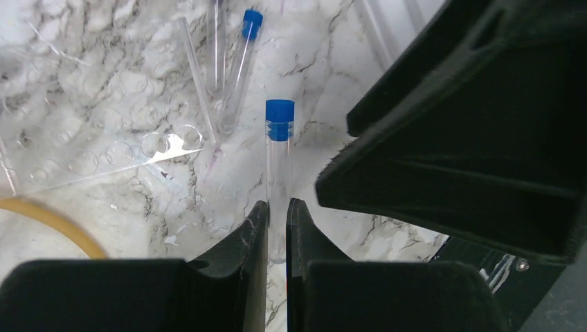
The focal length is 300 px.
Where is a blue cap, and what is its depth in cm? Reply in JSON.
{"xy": [277, 106], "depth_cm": 12.6}
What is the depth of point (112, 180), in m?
0.197
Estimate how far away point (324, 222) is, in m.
0.234
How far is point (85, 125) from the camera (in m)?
0.191
